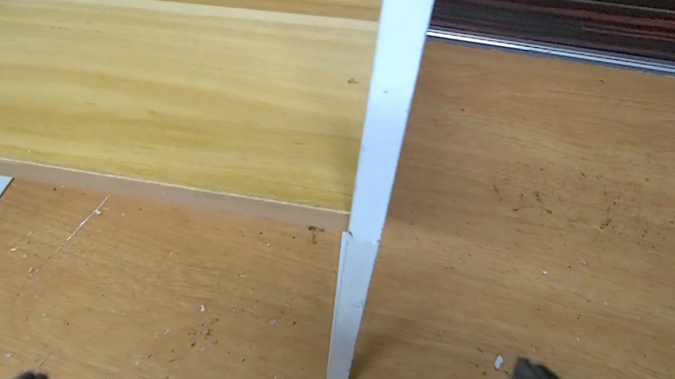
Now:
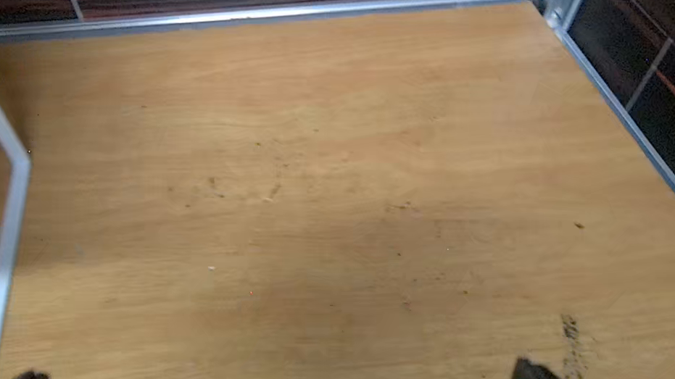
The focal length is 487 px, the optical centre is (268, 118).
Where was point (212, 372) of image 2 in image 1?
[555, 365]
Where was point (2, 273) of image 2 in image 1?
hidden
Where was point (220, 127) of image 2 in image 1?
[541, 148]
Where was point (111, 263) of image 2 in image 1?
[446, 237]
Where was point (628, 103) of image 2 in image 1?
out of view
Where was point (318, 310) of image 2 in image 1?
[665, 350]
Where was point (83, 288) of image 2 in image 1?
[422, 249]
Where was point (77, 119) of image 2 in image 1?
hidden
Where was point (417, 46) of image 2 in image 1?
out of view
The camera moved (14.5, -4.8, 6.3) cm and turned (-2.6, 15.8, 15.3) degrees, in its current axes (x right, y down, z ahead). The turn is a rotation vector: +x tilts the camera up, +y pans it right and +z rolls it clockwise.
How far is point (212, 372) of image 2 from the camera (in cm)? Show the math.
Same point in image 1: (555, 365)
Lens distortion: small, but non-square pixels can throw off triangulation
Depth ≈ 27.2 cm
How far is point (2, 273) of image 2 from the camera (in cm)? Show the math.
Same point in image 1: hidden, so can't triangulate
Depth ≈ 31.3 cm
